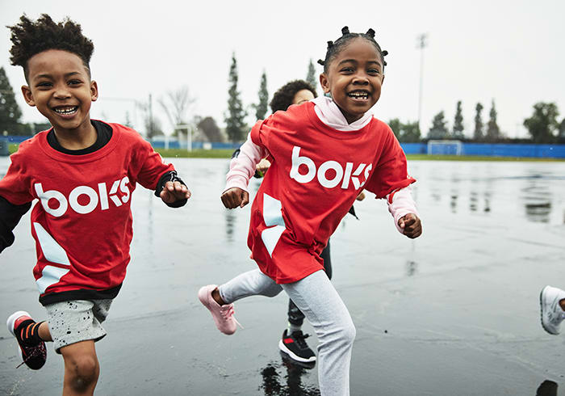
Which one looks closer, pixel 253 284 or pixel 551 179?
pixel 253 284

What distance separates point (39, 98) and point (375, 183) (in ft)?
5.86

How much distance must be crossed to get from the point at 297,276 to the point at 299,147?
655 mm

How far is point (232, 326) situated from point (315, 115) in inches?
58.4

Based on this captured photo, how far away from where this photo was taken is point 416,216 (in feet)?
8.63

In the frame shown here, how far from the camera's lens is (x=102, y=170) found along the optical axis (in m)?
2.44

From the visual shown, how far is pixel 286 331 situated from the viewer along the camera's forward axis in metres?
3.41

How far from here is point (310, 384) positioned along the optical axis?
9.52 ft

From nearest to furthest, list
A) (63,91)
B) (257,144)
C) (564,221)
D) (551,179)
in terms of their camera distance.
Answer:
(63,91), (257,144), (564,221), (551,179)

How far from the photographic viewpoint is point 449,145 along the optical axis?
57625 millimetres

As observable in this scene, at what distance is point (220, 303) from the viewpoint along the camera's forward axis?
3199 millimetres

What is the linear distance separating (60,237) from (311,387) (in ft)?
5.14

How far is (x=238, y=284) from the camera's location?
303 cm

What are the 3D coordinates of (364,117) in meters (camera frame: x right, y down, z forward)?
(0.43, -0.42, 2.64)

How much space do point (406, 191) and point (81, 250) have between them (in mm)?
1705

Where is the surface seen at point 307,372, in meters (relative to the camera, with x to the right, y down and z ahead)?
(0.15, 1.05, 3.07)

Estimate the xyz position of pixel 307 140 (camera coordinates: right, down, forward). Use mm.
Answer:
(126, -294, 2584)

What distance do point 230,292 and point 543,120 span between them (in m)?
67.7

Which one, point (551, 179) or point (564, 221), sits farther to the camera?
point (551, 179)

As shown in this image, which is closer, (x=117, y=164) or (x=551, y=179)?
(x=117, y=164)

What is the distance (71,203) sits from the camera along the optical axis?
7.74 feet

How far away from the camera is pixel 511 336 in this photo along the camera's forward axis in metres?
3.54

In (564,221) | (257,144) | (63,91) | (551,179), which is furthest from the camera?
(551,179)
